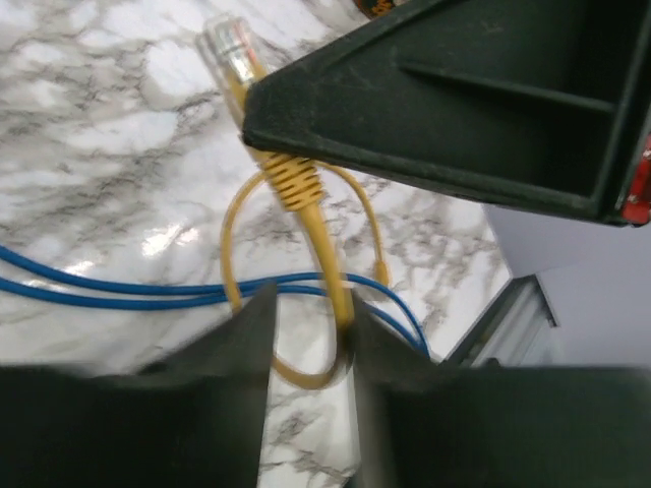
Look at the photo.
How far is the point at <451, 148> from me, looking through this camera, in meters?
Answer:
0.091
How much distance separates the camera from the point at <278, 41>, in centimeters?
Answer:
37.2
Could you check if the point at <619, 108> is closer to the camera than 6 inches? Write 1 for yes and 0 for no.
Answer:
1
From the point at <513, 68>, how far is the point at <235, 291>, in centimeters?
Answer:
22.0
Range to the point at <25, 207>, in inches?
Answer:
8.2
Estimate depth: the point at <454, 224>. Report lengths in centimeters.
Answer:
50.8
